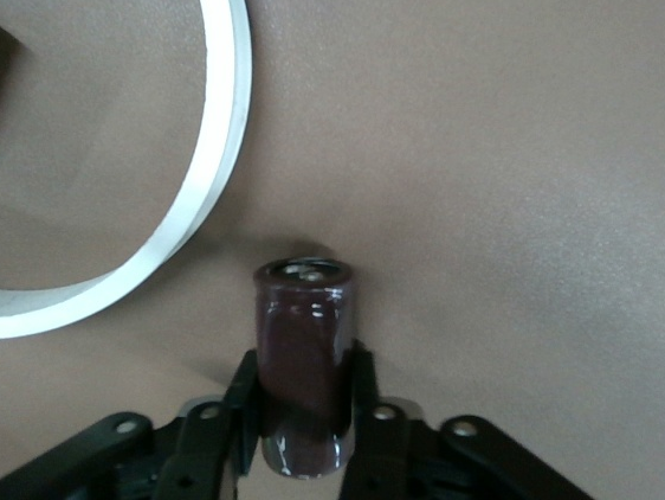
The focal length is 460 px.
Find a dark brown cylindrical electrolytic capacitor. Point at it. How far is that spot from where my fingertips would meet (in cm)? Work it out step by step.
Where the fingertips would meet: at (307, 394), depth ≈ 16.4 cm
Dark brown cylindrical electrolytic capacitor: at (302, 347), depth ≈ 12.9 cm
Forward = object depth - fingertip depth = 12.9 - 16.4 = -3.5 cm
Right of the fingertips ≈ 0.1 cm
Down from the fingertips ≈ -2.7 cm
Straight-line distance = sqrt(forward^2 + right^2 + down^2) = sqrt((-3.5)^2 + 0.1^2 + (-2.7)^2) = 4.4 cm
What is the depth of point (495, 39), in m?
0.13
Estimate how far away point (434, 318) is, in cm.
15.3
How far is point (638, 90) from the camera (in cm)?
13.7
